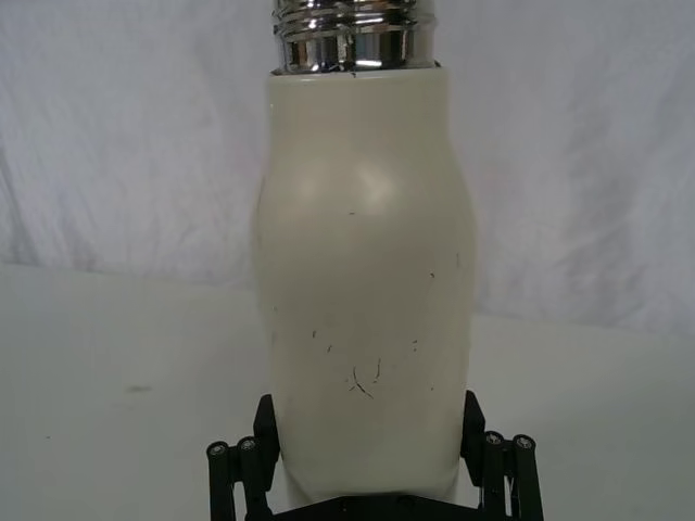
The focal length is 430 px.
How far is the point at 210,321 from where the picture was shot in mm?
419

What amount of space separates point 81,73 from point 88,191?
0.476ft

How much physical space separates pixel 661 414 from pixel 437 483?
0.218m

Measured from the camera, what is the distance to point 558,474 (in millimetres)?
239

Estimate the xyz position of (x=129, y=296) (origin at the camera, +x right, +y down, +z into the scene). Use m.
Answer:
(-0.250, 0.033, 0.479)

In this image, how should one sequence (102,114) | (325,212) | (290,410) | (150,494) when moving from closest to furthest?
(325,212)
(290,410)
(150,494)
(102,114)

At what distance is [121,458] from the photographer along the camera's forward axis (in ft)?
0.885

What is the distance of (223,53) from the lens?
0.428 metres

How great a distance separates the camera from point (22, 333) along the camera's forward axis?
0.424 metres

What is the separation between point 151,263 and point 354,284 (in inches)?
21.15

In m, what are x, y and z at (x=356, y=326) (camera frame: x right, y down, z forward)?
(0.001, 0.016, 0.114)

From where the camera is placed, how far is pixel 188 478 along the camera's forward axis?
0.252 metres

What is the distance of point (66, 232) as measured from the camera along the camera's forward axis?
59.4cm

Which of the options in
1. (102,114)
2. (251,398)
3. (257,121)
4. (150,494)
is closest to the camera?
(150,494)

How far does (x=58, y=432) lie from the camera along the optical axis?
29.5 cm

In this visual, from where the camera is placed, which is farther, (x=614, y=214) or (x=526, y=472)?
(x=614, y=214)

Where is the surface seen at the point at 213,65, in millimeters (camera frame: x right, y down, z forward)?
(-142, -208, 437)

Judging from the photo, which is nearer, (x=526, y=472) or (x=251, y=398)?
(x=526, y=472)

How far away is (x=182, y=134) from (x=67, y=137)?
17.3 cm

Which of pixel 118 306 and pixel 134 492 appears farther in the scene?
pixel 118 306

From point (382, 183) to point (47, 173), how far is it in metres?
0.624

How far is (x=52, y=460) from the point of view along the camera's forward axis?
0.892 ft
